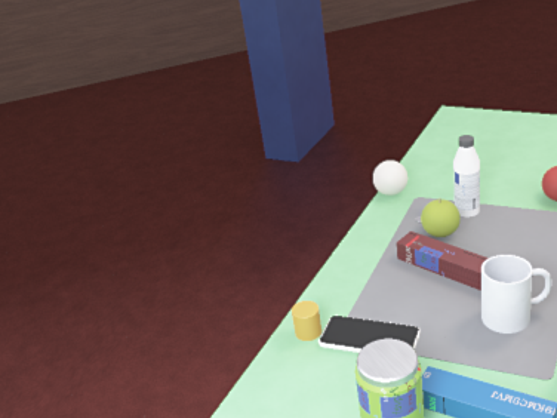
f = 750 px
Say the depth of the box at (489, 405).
100.8 cm

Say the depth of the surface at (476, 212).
147.6 cm

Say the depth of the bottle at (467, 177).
143.0 cm

